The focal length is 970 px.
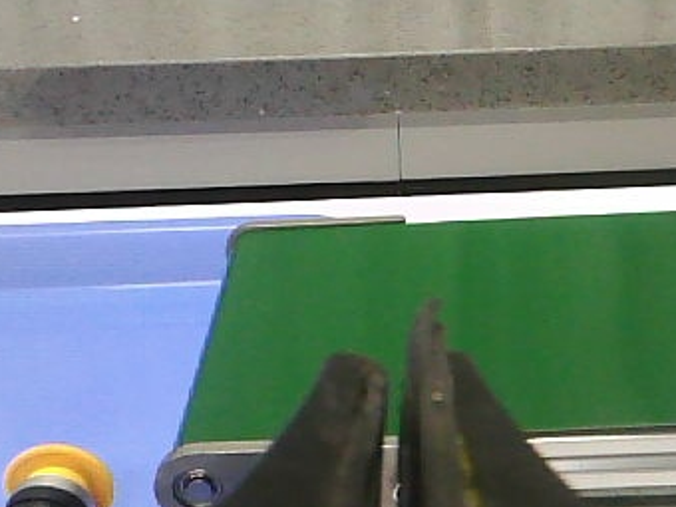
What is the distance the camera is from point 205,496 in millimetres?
310

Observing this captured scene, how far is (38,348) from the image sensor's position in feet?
1.60

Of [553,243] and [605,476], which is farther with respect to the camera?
[553,243]

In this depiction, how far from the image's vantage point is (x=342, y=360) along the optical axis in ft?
0.37

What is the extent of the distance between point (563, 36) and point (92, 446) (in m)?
0.37

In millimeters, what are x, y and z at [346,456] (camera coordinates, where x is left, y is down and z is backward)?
(-1, 19, -91)

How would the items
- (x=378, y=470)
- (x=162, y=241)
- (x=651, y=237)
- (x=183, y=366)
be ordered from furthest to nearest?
(x=162, y=241), (x=183, y=366), (x=651, y=237), (x=378, y=470)

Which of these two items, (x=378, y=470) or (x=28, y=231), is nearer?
(x=378, y=470)

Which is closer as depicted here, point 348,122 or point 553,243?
point 553,243

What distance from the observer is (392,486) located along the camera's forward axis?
0.23 meters

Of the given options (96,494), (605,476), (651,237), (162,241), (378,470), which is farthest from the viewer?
(162,241)

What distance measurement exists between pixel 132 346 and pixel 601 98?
314 mm

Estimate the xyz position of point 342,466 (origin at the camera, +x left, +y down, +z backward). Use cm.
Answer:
(-0.1, 1.9, -8.9)

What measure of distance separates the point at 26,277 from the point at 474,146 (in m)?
0.28

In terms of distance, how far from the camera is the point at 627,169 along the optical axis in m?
0.61

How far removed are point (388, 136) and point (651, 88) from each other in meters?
0.17

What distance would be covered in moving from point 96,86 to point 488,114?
24.0cm

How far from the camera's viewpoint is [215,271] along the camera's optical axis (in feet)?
1.73

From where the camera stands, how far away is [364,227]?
1.420 feet

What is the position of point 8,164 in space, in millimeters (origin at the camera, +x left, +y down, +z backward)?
(208, -57, -633)

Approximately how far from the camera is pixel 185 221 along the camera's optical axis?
0.53 metres

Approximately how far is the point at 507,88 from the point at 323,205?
0.14m

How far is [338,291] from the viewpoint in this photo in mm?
389
